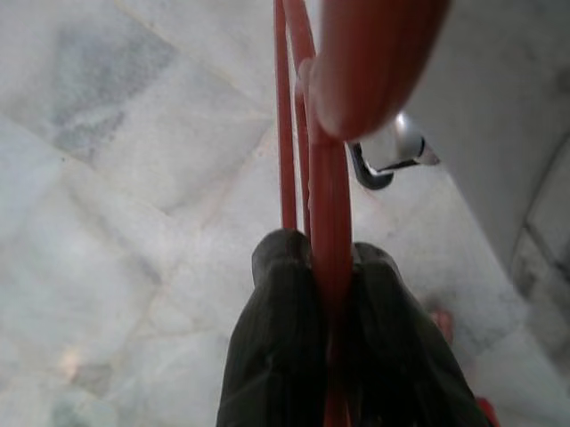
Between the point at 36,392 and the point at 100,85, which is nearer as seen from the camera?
the point at 100,85

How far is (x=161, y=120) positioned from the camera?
0.585 metres

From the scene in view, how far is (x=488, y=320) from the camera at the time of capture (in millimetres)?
651

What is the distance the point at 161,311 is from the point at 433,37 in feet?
2.347

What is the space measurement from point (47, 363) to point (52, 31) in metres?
0.666

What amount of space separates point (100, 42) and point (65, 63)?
0.226 ft

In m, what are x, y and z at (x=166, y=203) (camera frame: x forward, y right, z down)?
(0.625, -0.214, -0.015)

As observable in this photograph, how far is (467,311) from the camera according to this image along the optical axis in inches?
25.60

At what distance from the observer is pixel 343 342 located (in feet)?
0.235

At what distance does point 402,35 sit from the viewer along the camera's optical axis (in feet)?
0.219

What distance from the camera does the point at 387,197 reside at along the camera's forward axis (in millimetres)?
601

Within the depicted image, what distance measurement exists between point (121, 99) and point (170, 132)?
92mm

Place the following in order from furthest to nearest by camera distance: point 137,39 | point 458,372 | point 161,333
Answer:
point 161,333
point 137,39
point 458,372

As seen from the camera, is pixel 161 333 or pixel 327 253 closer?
pixel 327 253

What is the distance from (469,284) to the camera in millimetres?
631

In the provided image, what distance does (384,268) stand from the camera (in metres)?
0.074

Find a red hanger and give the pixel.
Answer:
[329,190]

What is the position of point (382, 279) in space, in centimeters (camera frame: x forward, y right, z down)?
(7.0, 1.8, 1.3)
